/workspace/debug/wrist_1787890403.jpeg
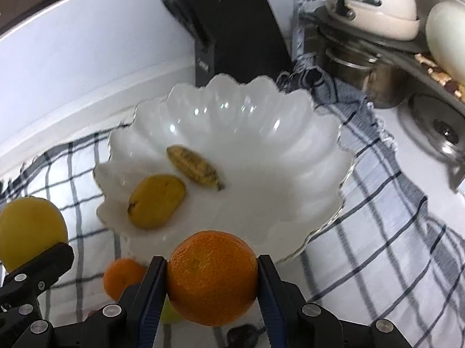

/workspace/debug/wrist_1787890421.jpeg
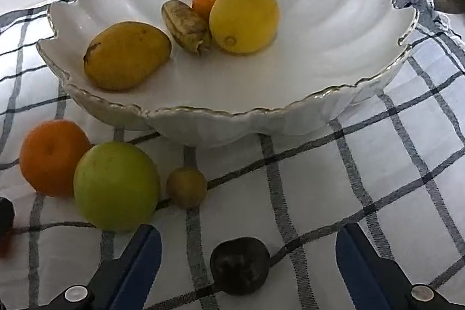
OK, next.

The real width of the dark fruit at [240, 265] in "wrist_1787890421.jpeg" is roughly 29 millimetres.
